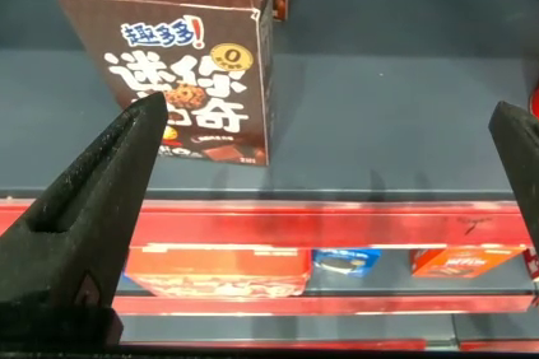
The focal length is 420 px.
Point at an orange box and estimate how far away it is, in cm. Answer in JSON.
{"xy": [464, 261], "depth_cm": 59.2}
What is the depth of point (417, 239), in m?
0.314
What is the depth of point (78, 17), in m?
0.195
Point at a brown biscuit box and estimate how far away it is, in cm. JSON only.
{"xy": [163, 1], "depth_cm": 18.0}
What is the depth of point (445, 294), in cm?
68.1
